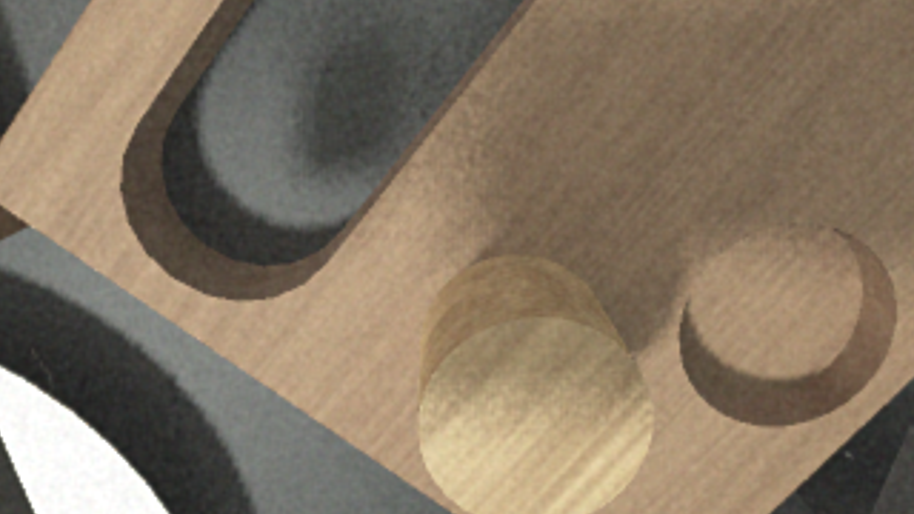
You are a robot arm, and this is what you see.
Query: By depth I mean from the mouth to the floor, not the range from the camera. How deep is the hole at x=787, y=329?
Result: 1.3 cm.
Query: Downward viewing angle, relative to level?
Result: 73 deg.
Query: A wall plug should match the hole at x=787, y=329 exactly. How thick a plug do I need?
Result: 4.2 cm.
